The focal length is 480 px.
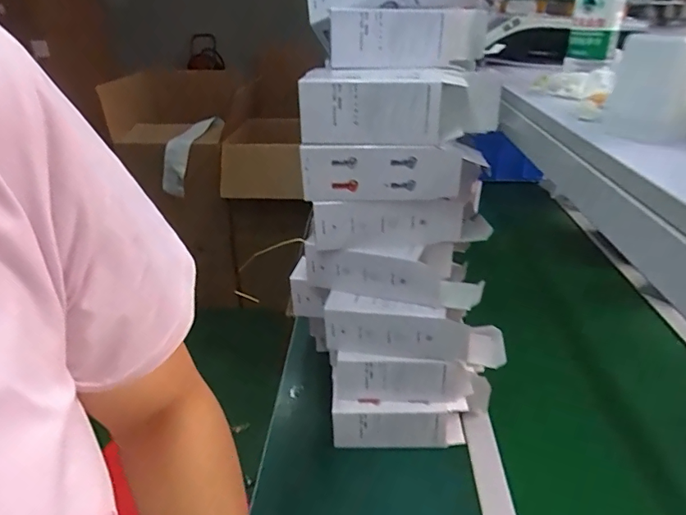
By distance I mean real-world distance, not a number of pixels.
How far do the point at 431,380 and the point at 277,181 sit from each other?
1915mm

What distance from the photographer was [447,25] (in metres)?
0.64

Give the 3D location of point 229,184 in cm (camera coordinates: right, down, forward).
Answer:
(-61.9, -40.0, 259.6)

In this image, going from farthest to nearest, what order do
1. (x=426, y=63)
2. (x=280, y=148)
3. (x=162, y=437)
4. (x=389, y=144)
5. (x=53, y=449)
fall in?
1. (x=280, y=148)
2. (x=426, y=63)
3. (x=389, y=144)
4. (x=162, y=437)
5. (x=53, y=449)

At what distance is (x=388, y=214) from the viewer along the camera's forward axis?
2.006 feet

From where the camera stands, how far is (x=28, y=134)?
0.18m

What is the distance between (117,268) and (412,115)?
402mm

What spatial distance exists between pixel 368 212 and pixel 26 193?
17.91 inches

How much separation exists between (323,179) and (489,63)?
434 mm

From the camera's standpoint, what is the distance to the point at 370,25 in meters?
0.62

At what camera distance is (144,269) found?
0.851ft

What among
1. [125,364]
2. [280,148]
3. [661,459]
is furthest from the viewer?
[280,148]

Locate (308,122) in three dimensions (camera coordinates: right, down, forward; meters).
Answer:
(-0.041, -0.164, 0.578)

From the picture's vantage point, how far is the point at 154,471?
332 millimetres

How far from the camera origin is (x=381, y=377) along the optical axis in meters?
0.67

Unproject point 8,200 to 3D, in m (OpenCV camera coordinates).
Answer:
(-0.125, -0.021, 0.179)

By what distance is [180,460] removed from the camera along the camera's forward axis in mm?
330

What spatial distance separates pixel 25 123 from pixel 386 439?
629 millimetres

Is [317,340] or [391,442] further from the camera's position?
[317,340]

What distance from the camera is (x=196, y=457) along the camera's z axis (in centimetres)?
33.0

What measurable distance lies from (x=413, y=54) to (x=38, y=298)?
0.58m

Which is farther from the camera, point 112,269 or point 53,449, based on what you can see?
point 112,269

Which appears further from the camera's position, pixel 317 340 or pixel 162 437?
pixel 317 340
